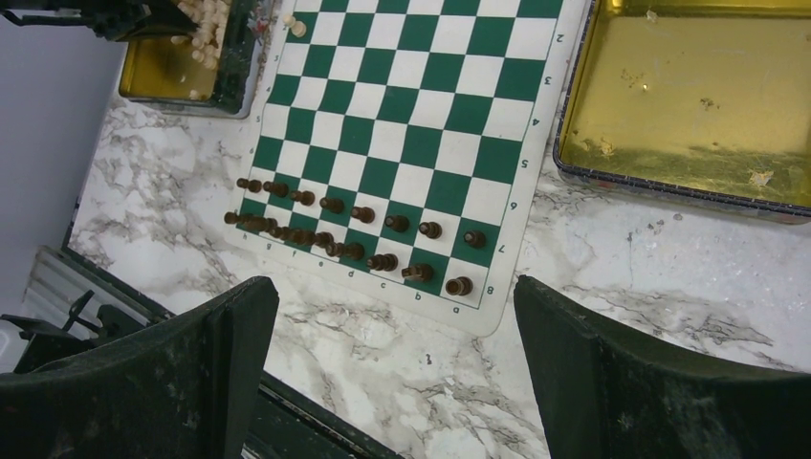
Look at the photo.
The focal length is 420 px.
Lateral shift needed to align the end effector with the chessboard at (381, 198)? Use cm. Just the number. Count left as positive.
+2.0
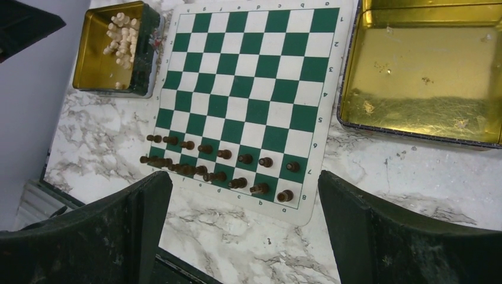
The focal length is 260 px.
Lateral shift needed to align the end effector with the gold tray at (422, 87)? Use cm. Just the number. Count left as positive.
-21.6
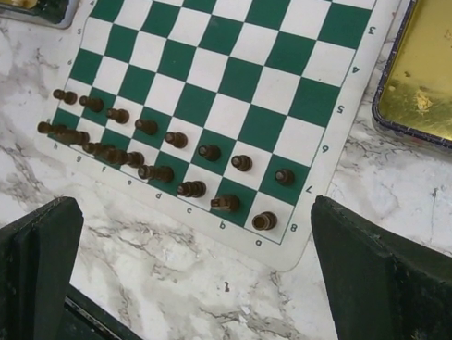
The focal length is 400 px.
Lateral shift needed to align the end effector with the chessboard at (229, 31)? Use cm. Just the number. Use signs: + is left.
-2.7
